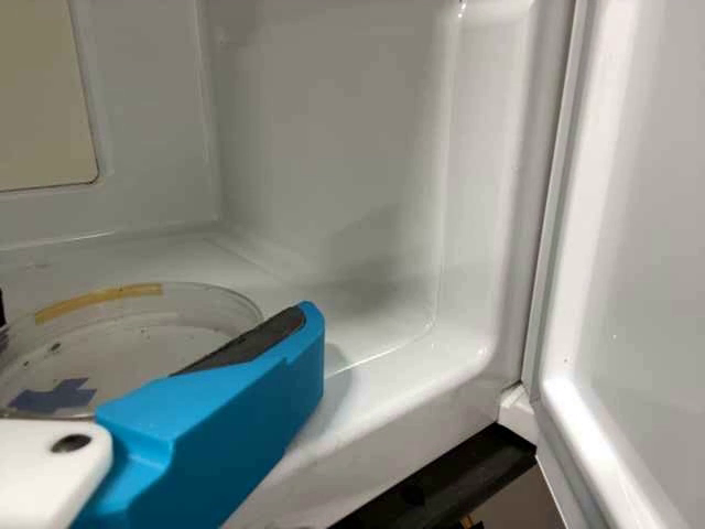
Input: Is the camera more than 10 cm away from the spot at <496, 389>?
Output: Yep.
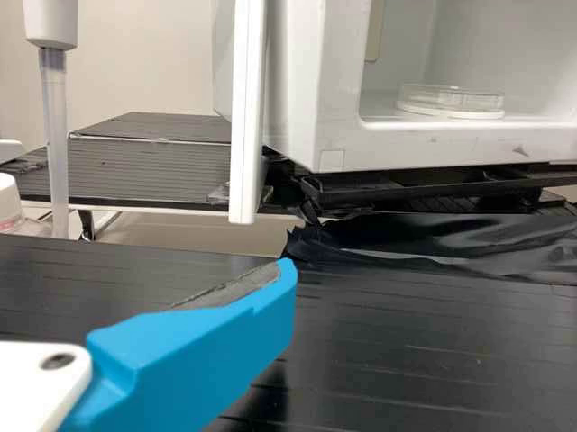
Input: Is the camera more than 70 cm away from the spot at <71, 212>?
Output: Nope.
